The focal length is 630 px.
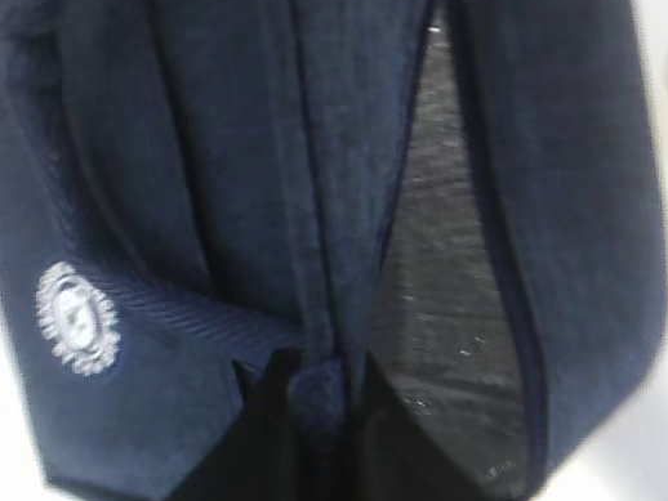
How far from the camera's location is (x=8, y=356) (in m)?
0.308

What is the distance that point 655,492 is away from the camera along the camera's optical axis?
0.338m

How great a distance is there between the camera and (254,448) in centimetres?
8.4

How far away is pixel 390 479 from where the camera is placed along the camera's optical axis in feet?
0.254

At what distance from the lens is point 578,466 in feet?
1.097

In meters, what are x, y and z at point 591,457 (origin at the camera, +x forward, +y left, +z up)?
(0.335, -0.131, -0.105)

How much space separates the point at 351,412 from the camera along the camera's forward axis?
94 millimetres

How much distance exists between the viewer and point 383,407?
0.095m

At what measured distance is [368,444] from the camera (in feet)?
0.281

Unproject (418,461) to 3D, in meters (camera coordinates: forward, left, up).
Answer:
(0.082, -0.011, -0.027)

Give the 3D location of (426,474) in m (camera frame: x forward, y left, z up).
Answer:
(0.079, -0.011, -0.027)

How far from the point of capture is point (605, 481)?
335 mm
